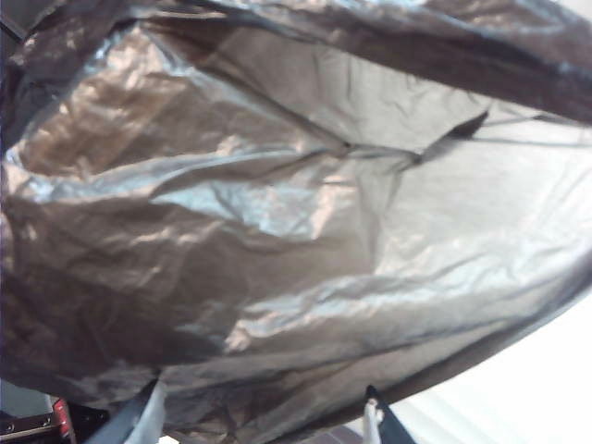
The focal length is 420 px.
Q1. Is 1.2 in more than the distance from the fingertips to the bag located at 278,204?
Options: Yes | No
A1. No

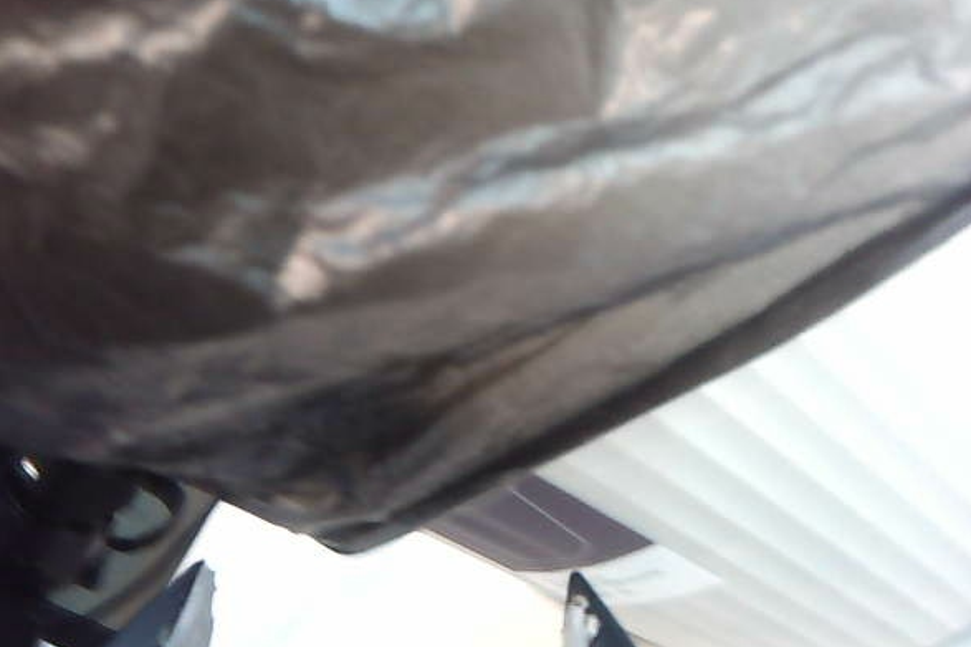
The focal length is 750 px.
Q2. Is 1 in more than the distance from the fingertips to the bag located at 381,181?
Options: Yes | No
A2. No

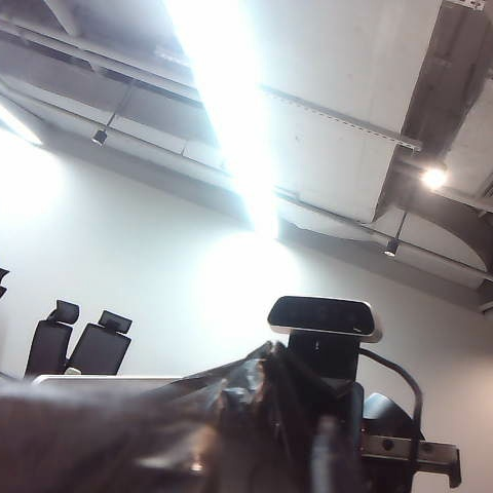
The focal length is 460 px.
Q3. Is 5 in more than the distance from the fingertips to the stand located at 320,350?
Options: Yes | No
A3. No

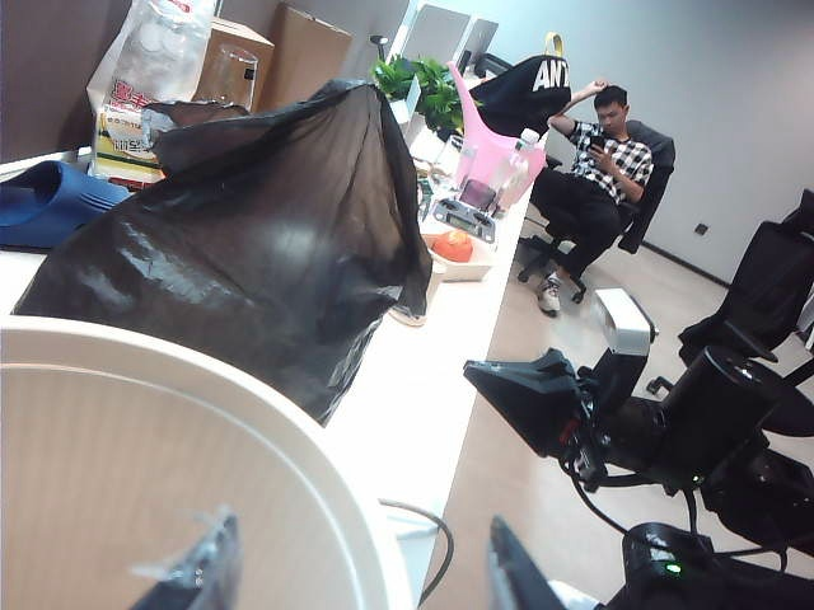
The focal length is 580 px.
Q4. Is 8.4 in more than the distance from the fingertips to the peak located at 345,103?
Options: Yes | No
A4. No

